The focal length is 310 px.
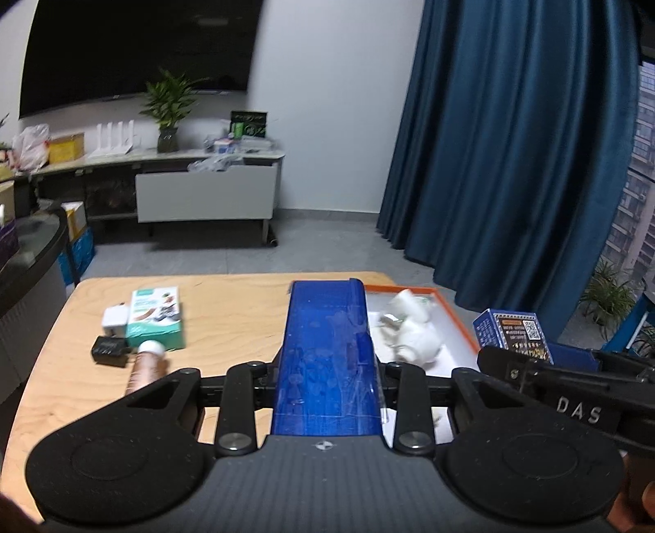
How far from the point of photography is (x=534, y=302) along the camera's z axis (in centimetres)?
98.3

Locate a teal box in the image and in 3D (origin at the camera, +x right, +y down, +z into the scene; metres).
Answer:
(156, 318), at (-0.207, 0.046, 0.332)

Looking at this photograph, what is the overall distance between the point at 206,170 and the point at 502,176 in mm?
1177

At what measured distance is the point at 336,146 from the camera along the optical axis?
1.658 meters

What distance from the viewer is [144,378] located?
25.9 cm

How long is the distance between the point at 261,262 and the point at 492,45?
148.5cm

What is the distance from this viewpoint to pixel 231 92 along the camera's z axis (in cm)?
127.9

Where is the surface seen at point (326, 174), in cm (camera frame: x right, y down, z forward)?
(0.9, -62.7, 174.8)

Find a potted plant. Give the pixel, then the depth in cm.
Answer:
[168,119], 111.6 cm

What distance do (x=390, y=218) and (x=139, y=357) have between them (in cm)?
165.2

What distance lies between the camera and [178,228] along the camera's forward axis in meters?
1.501

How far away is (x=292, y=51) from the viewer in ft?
4.195

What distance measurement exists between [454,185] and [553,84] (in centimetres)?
72.3

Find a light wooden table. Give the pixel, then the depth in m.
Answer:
(229, 312), 0.419 m

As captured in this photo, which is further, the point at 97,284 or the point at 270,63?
the point at 270,63

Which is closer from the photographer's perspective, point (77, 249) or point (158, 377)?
point (158, 377)

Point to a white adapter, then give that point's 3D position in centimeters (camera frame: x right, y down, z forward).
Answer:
(114,322), at (-26.4, 5.2, 31.3)

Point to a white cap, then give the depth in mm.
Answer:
(152, 348), 289 mm

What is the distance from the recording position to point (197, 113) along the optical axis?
4.398 ft

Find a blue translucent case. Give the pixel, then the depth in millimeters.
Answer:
(328, 361), 96 millimeters

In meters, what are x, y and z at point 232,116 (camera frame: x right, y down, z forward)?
(-0.469, -0.828, 1.340)

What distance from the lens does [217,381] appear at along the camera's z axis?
3.71 inches

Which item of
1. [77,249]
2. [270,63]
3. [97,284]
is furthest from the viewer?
[270,63]
